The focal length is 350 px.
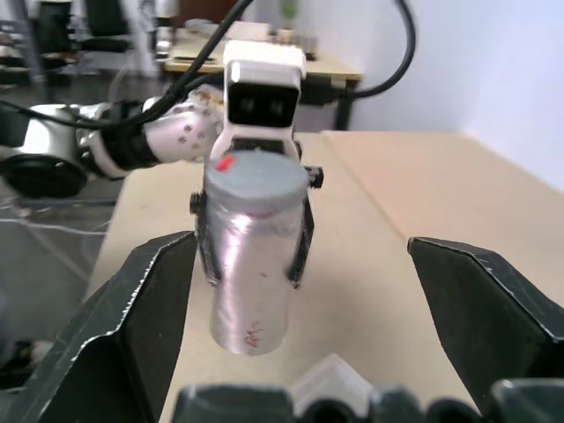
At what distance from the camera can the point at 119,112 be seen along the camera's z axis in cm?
29.0

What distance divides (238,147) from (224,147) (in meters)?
0.01

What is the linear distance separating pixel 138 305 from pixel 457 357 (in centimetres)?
7.1

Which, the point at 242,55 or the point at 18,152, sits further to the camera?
the point at 18,152

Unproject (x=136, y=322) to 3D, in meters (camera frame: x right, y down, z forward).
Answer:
(-0.025, 0.020, 0.061)

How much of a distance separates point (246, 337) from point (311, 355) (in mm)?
135

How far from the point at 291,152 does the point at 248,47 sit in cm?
6.5

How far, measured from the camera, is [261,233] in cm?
15.7

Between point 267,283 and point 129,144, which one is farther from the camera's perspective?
point 129,144

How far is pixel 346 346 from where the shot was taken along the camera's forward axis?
30.7 cm

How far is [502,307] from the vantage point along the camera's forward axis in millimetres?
65

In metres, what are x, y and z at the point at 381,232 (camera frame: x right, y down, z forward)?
(0.137, 0.029, 0.462)

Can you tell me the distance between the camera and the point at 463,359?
7.7 centimetres

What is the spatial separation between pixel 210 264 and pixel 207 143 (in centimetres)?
15.1

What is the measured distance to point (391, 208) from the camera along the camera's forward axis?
1.683 feet

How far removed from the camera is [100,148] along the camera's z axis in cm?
28.9

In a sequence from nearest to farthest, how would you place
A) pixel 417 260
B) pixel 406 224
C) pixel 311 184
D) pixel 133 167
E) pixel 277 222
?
1. pixel 417 260
2. pixel 277 222
3. pixel 311 184
4. pixel 133 167
5. pixel 406 224

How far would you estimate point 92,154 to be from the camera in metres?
0.29

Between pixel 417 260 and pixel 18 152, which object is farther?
pixel 18 152

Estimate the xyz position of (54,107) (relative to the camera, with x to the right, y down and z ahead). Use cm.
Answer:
(-19.5, -9.0, 30.1)

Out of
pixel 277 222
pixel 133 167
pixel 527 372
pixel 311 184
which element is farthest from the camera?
pixel 133 167

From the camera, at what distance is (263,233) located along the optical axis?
0.515 feet
